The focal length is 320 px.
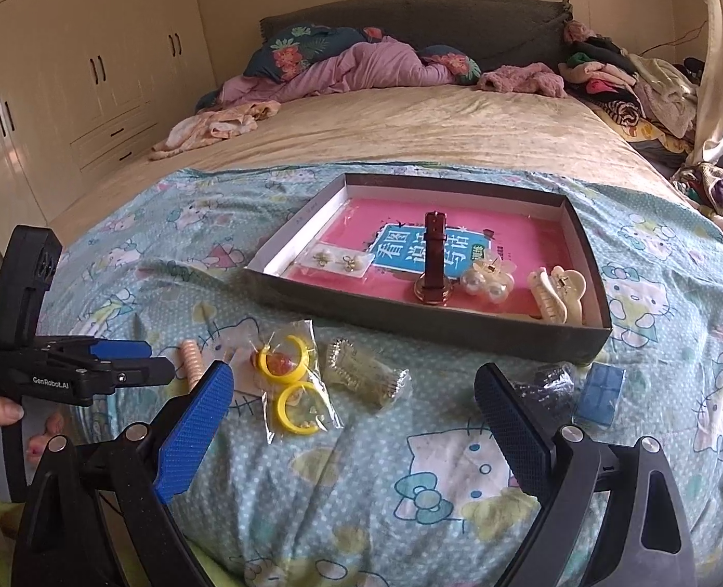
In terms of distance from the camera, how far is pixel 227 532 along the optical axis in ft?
0.540

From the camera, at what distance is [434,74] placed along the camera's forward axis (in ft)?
3.988

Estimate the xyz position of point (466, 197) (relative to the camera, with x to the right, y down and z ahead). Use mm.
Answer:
(134, -120, 376)

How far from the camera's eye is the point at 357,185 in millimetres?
421

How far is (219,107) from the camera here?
1.178m

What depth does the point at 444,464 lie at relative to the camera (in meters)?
0.179

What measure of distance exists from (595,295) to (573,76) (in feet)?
5.645

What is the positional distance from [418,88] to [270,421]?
1.487 m

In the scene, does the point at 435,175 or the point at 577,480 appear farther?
the point at 435,175

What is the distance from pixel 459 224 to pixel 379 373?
0.713ft

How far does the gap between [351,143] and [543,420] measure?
66.1cm

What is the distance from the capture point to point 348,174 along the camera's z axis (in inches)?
16.43

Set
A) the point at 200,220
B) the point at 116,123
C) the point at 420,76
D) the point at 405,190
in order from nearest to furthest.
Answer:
the point at 405,190 → the point at 200,220 → the point at 420,76 → the point at 116,123

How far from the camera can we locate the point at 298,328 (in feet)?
0.762

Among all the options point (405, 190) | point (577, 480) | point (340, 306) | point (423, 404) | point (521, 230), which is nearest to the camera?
point (577, 480)

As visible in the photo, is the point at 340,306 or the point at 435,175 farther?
the point at 435,175

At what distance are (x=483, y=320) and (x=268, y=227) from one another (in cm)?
29.7

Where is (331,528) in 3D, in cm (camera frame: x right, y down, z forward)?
(-1.7, 14.5, 15.7)

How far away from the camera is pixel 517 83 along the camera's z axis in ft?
3.560

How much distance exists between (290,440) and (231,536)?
0.091 meters

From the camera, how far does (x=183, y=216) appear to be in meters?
0.469

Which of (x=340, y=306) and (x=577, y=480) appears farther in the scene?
(x=340, y=306)

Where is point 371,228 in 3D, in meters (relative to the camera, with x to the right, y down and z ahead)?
(0.012, -0.076, 0.368)
